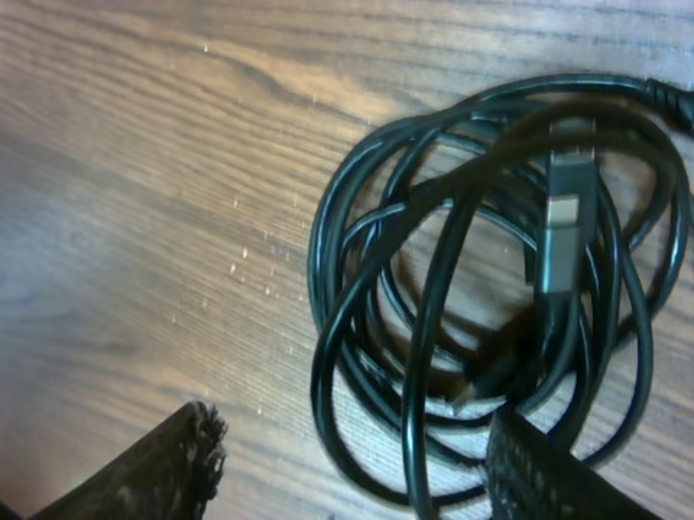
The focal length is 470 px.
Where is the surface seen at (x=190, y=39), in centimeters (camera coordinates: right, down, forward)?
(-6.6, -9.3, 19.7)

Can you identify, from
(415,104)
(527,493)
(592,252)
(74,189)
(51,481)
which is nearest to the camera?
(527,493)

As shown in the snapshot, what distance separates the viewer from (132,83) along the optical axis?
0.707 ft

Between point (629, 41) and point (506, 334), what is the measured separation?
10.2 cm

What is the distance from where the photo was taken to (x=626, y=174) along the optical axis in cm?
14.3

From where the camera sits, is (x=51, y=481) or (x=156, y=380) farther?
(x=51, y=481)

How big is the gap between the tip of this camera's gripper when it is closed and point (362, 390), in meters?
0.09

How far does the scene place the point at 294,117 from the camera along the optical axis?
0.19 metres

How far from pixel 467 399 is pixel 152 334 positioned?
6.60 inches

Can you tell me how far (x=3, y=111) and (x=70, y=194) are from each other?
0.199ft

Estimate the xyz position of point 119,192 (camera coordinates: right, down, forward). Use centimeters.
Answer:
(-11.4, -3.4, 23.6)

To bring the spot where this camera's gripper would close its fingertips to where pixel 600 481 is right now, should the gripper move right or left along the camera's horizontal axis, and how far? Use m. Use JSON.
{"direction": "right", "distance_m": 0.033}

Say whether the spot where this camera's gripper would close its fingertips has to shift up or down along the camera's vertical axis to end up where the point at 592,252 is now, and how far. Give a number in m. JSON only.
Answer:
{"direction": "up", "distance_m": 0.037}

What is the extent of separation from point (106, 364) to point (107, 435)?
0.05 meters

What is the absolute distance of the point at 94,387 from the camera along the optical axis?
11.25 inches

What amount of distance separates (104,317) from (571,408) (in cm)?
23.9

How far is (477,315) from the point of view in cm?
17.5

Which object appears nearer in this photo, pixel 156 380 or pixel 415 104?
pixel 415 104

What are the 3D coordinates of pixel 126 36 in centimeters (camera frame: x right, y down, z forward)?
(-9.9, -10.0, 21.1)

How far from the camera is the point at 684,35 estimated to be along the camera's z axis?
0.13m

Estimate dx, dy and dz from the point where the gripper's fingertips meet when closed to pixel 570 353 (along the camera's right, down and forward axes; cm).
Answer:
(6.8, -0.5, 5.0)

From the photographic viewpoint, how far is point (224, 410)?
0.24m

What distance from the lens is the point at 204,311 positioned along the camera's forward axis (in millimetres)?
232

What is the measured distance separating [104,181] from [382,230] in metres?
0.15

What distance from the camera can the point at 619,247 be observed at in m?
0.14

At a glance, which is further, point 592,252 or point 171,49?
point 171,49

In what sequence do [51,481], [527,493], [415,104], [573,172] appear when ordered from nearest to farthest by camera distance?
[527,493] → [573,172] → [415,104] → [51,481]
